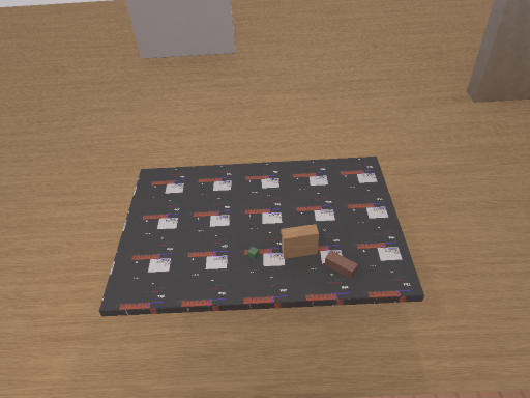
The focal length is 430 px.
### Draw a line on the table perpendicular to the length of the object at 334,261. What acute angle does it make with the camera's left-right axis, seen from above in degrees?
49

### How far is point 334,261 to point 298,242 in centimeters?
11.0

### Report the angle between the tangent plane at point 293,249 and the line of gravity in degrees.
0

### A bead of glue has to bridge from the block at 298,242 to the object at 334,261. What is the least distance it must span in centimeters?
3.7

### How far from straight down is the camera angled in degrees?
46

